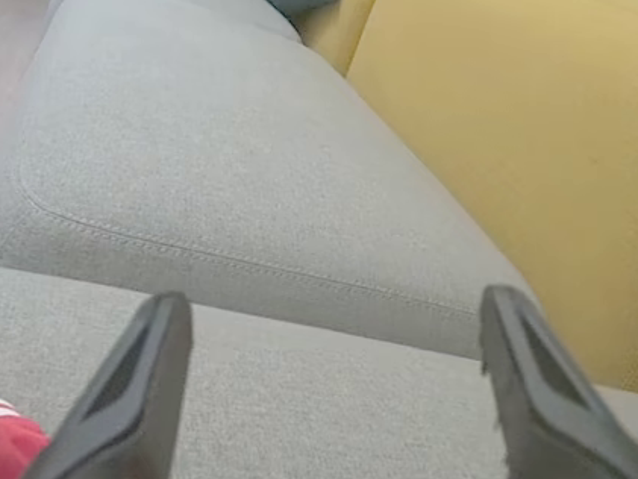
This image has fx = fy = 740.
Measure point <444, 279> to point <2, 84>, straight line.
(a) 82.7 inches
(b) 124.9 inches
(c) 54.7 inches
(c)
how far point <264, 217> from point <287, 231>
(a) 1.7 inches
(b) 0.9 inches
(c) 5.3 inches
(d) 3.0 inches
(b)
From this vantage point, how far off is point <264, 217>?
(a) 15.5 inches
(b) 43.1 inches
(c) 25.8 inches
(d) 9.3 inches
(c)
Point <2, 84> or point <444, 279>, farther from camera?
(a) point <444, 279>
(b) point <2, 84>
(b)
